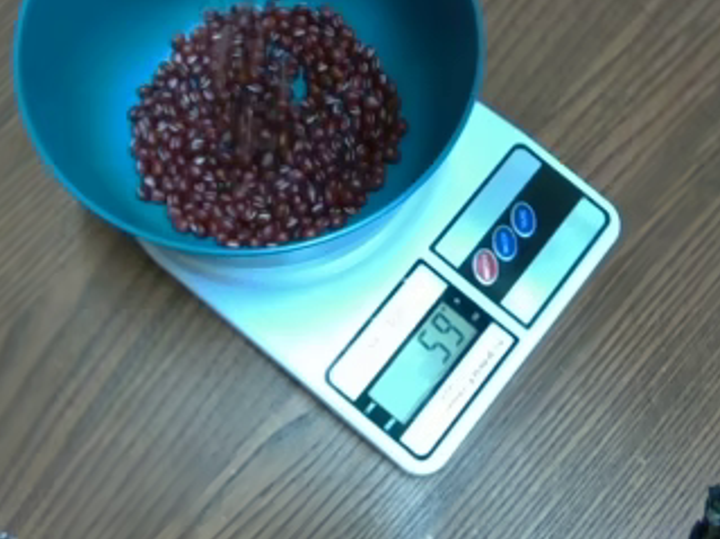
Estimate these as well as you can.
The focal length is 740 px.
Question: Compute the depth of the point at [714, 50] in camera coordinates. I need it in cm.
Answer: 37.9cm.

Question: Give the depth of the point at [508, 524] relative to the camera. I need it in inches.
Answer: 12.1in.

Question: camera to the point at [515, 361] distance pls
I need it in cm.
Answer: 31.4cm.

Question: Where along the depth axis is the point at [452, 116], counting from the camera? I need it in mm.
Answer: 271mm.

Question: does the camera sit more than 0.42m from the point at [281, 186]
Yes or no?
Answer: No.

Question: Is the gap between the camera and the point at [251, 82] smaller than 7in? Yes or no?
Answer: No.

